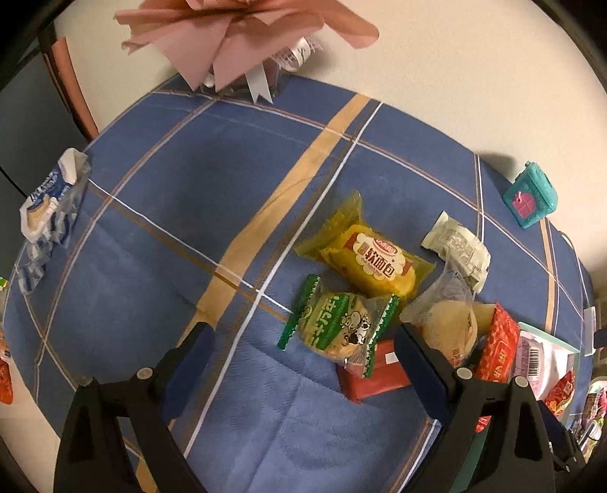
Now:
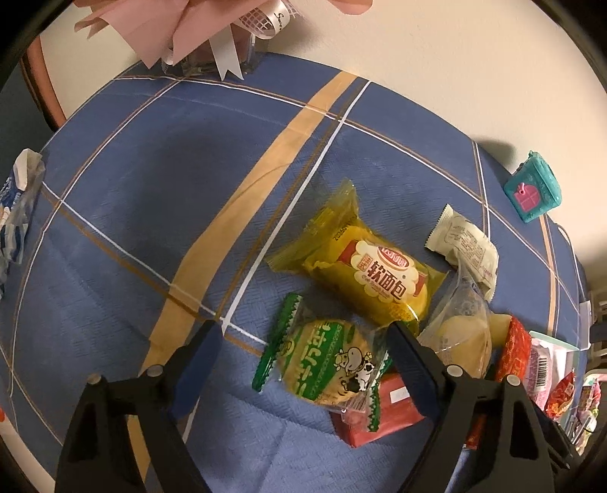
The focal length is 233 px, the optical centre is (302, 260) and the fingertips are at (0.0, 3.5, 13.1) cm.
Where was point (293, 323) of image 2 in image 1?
[312, 296]
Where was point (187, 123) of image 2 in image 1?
[226, 139]
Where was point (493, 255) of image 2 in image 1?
[483, 254]
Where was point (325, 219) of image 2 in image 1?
[337, 220]
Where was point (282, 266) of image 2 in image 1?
[304, 252]
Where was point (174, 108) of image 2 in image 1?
[213, 125]
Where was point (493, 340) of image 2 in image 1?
[479, 324]
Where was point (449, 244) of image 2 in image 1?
[441, 243]
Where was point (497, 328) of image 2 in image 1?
[482, 315]
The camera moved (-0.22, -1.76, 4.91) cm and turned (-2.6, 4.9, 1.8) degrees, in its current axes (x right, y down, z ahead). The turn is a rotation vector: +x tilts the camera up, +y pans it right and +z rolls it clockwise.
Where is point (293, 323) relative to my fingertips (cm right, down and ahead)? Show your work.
Same point in image 1: (312, 296)
Lens distortion: small
Without the rotation = (312, 296) rotated by (2.6, -4.9, -1.8) degrees = (293, 285)
Shift in y = 285 - 323 = -38 px
Pixels from centre = 285 - 260 = 25 px
Depth = (focal length * move down - pixels from centre * move ahead) / shift = (233 * (-1.76) - 25 * 4.91) / (-38) = (-410.08 - 122.75) / (-38) = -532.83 / (-38) = 14.0 cm
Right of the camera = (x - centre x) * depth / focal length = (293 - 302) * 14.0 / 233 = -0.5 cm
Down from the camera = (y - centre y) * depth / focal length = (323 - 260) * 14.0 / 233 = 3.8 cm
From the fingertips = (right, down, depth) - fingertips = (-0.5, 3.8, 14.0) - (0.0, 3.5, 13.1) = (-0.5, 0.3, 0.9) cm
Is that point where the fingertips would close? maybe
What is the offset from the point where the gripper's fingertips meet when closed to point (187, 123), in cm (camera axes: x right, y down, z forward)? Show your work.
Same point in image 1: (226, 139)
Lens distortion: too large to triangulate
Estimated depth ≈ 18.8 cm
Right of the camera ≈ -11.7 cm
Down from the camera ≈ -14.1 cm
From the fingertips = (right, down, depth) - fingertips = (-11.7, -14.1, 18.8) - (0.0, 3.5, 13.1) = (-11.7, -17.6, 5.7) cm
Is that point where the fingertips would close? no
